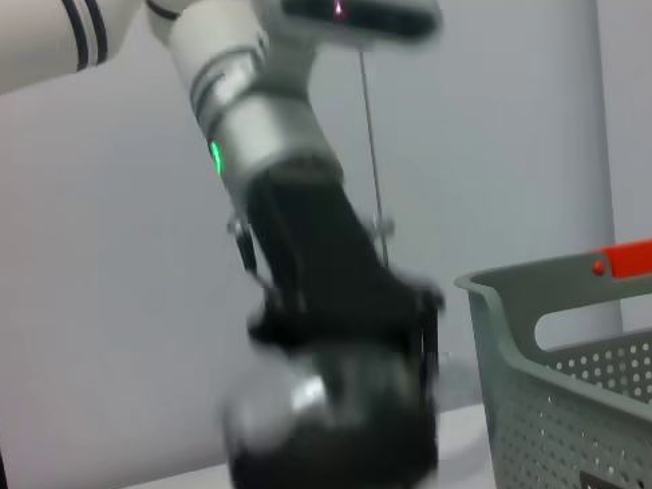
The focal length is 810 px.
I'd like to know the distance between the spot at pixel x=576, y=382 and the bin at pixel x=623, y=460. Use centimetres. Tell me briefly. 4.2 centimetres or so.
How far are the spot at pixel x=640, y=417 and the spot at pixel x=510, y=114 from each other, in centimetres? Tell me briefly. Roughly 57.4 centimetres.
please estimate depth for the bin at pixel x=623, y=460
Use centimetres. Answer in a sentence. I'd estimate 36.0 centimetres.
Please report how much more distance separates the camera from the spot at pixel x=510, y=114 than from the spot at pixel x=576, y=382. Use centimetres. Tell me briefly. Roughly 47.8 centimetres.
